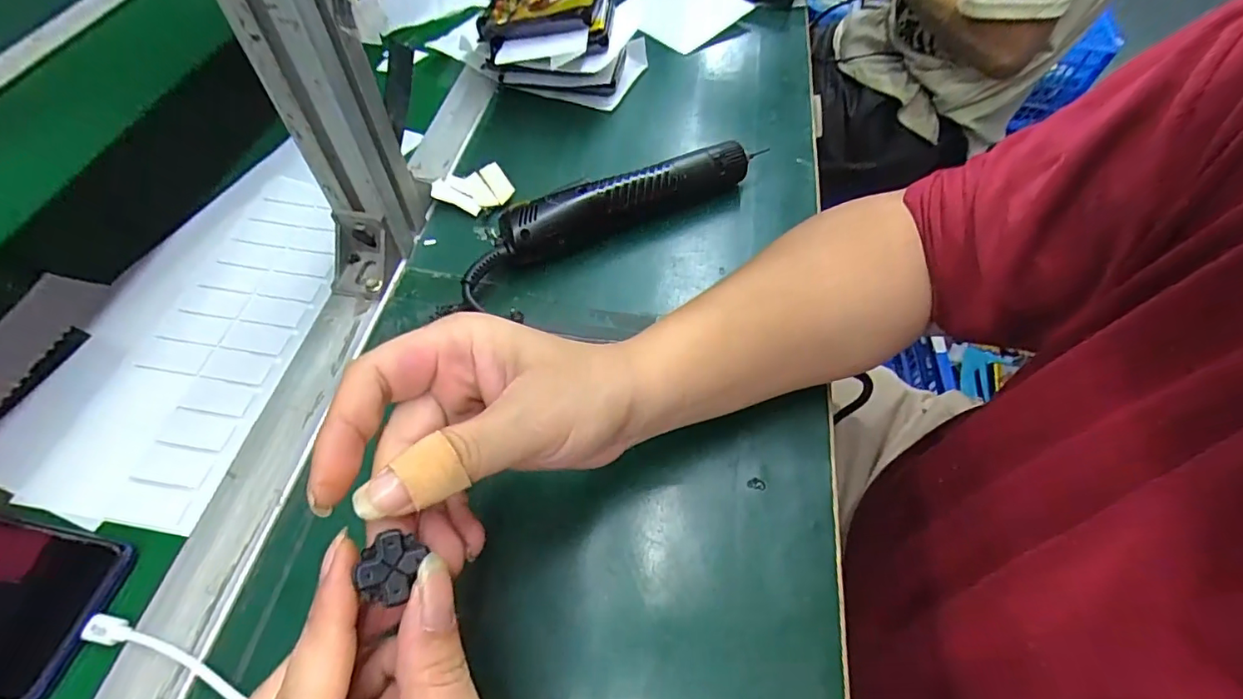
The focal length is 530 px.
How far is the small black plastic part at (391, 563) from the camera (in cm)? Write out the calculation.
Edges: (399, 529), (366, 602)
Physical size across the line of sight ≈ 2.6 cm
Size in the image = √((399 - 366)² + (602 - 529)²) = 80 px
Distance from the camera = focal length × physical size / size in the image = 530 × 2.6 / 80 = 17.2 cm
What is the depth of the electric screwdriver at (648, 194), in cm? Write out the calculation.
Edges: (497, 244), (767, 150)
Physical size across the line of sight ≈ 21.2 cm
Size in the image = √((767 - 497)² + (244 - 150)²) = 286 px
Distance from the camera = focal length × physical size / size in the image = 530 × 21.2 / 286 = 39.3 cm
